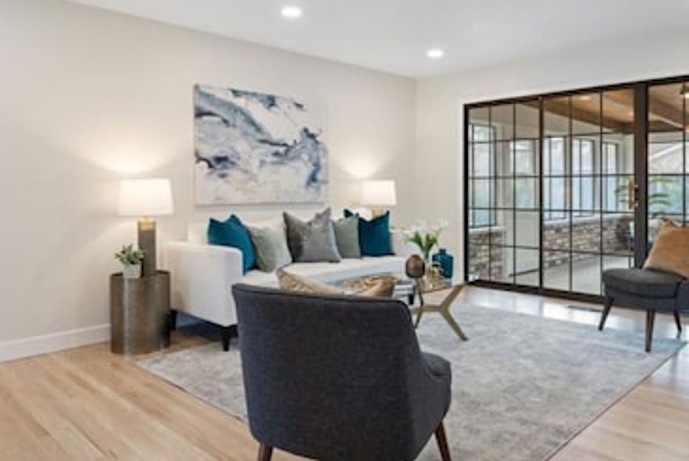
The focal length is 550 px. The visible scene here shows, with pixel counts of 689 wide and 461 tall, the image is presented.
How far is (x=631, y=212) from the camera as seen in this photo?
5130 millimetres

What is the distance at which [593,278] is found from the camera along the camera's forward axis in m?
5.50

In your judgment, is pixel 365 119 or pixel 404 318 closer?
pixel 404 318

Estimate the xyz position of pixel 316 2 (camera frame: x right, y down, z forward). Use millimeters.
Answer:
(-208, -1626, 3843)

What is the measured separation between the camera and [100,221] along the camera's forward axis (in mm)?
3960

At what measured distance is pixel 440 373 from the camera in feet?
6.39

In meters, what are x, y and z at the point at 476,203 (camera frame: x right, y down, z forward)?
(1.49, -0.32, 6.28)

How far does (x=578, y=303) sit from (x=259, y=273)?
124 inches

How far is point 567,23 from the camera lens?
4.43m

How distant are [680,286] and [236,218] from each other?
3178 mm

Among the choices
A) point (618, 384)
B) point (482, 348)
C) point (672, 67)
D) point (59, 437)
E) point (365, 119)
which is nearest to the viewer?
point (59, 437)

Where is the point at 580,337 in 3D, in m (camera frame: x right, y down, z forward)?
(1.70, 0.76, 4.05)

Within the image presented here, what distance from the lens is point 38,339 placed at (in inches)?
145

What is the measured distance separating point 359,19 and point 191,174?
1839 mm

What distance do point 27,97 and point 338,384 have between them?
315 centimetres

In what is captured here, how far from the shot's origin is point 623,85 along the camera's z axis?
16.6ft

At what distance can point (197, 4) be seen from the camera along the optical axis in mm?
3813

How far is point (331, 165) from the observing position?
5.71 m

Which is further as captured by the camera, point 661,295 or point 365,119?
point 365,119

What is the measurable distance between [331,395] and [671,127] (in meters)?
4.54

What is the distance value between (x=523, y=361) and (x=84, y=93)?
3.49m

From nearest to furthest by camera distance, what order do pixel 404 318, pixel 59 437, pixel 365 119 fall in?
pixel 404 318 → pixel 59 437 → pixel 365 119
